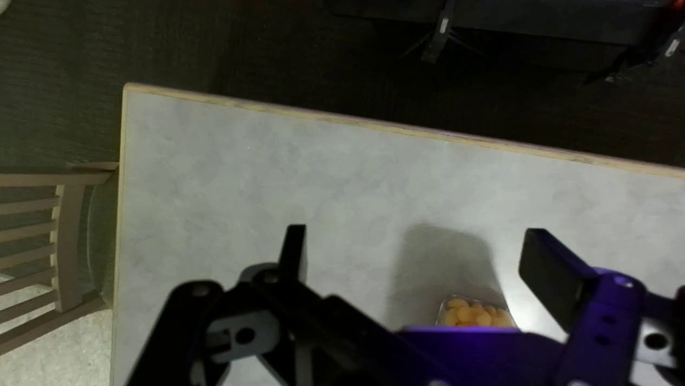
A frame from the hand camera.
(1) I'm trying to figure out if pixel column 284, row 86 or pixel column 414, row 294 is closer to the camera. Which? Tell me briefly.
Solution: pixel column 414, row 294
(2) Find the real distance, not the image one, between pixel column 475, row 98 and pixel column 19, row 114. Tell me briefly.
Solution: ~182 cm
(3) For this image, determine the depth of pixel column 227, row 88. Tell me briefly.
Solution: Its depth is about 143 cm.
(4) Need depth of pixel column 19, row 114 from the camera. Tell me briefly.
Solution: It's roughly 168 cm from the lens.
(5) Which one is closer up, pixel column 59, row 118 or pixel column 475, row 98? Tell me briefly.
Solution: It looks like pixel column 475, row 98 is nearer.
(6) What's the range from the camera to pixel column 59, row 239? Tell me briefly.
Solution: Close to 97 cm.
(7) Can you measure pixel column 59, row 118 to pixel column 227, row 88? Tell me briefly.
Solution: They're about 77 cm apart.
